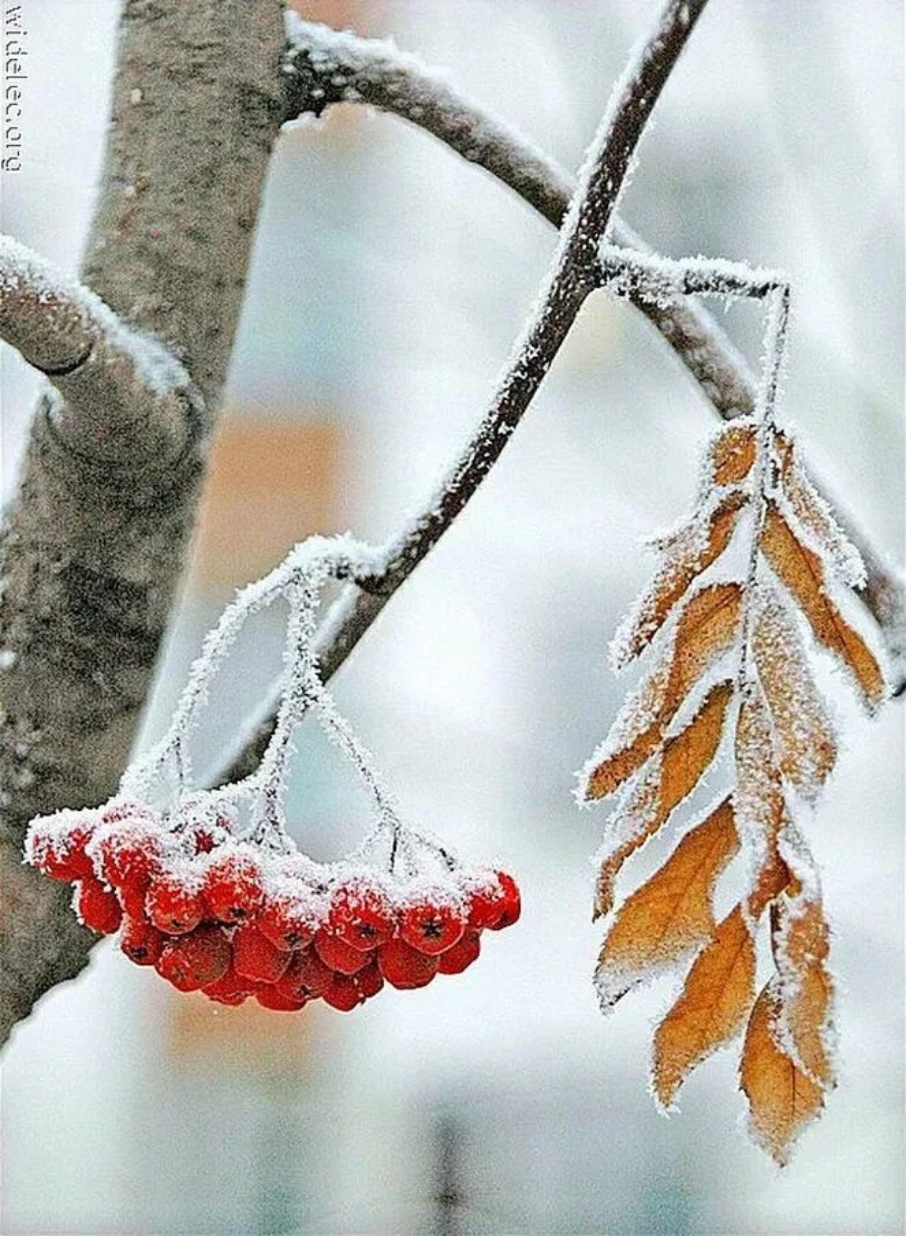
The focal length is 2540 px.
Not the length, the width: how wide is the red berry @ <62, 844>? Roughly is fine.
About 12 millimeters
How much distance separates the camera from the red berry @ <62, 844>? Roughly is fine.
About 412 millimeters
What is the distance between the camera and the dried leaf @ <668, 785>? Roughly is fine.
About 375 millimeters
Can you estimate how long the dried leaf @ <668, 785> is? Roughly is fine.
About 40 millimeters
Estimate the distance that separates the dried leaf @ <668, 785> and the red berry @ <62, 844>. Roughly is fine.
About 103 millimeters
